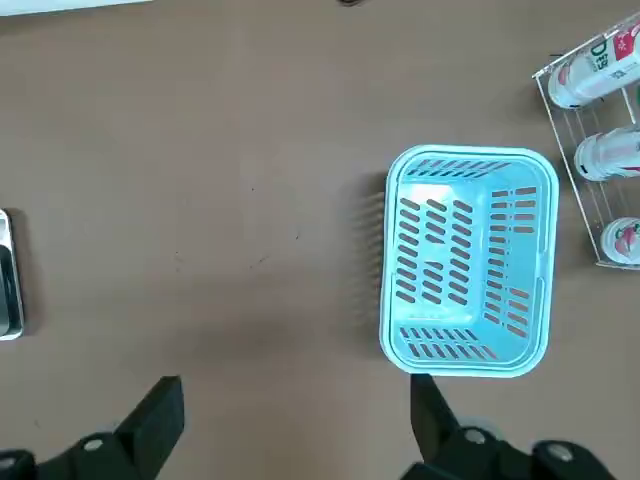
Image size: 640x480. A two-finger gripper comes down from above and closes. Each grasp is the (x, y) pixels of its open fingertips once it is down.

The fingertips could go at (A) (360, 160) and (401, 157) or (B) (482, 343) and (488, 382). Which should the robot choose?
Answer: B

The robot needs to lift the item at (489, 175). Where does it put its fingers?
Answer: [[371, 257], [400, 258]]

